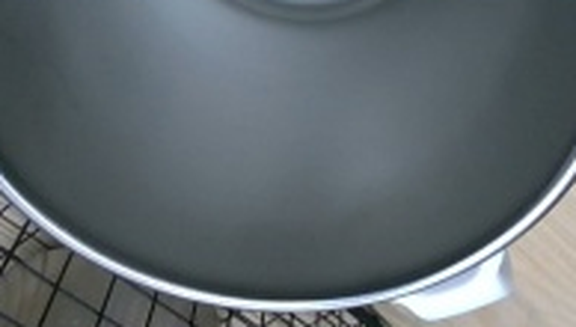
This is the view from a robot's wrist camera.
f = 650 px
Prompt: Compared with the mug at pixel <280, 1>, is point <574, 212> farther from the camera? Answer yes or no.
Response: yes

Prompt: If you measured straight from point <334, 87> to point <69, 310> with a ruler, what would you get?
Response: 5 inches

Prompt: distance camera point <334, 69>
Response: 5 inches

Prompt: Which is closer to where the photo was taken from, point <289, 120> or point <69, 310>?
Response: point <289, 120>

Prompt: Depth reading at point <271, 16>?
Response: 5 inches

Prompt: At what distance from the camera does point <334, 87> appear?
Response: 5 inches

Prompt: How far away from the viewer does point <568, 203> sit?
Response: 9 inches

